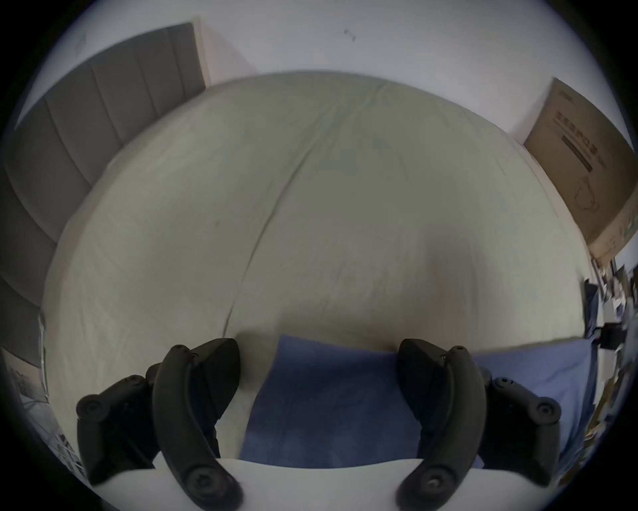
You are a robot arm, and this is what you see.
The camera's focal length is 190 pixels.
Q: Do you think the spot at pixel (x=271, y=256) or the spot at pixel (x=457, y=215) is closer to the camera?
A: The spot at pixel (x=271, y=256)
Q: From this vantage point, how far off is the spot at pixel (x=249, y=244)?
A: 121 mm
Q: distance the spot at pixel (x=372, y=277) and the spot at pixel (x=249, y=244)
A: 83 mm
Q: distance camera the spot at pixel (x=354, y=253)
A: 119 mm
